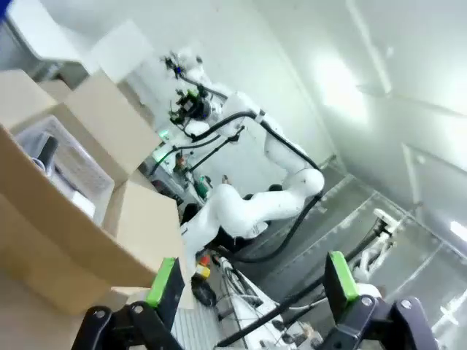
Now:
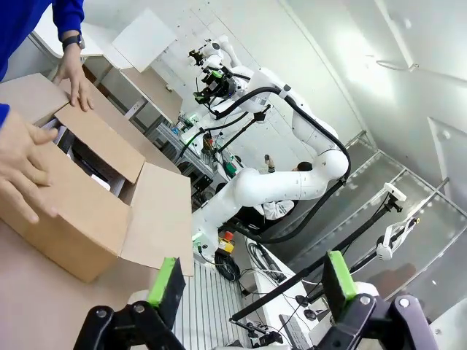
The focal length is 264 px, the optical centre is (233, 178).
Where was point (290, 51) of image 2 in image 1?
[266, 73]
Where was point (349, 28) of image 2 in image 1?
[328, 52]
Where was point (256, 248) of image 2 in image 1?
[232, 272]
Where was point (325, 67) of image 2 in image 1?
[300, 91]
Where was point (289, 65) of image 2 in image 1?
[265, 88]
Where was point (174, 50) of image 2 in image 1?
[150, 65]
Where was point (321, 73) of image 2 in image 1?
[296, 96]
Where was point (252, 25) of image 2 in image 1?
[231, 45]
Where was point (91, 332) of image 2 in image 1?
on the gripper
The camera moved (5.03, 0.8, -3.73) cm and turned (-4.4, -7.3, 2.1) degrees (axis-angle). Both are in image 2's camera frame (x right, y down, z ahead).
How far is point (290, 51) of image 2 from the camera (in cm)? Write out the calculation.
Same point in image 1: (266, 73)
Lens distortion: too large to triangulate
Estimated depth ≈ 288.1 cm
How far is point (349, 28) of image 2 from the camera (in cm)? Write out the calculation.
Same point in image 1: (328, 52)
Lens distortion: too large to triangulate
Estimated depth ≈ 220.8 cm
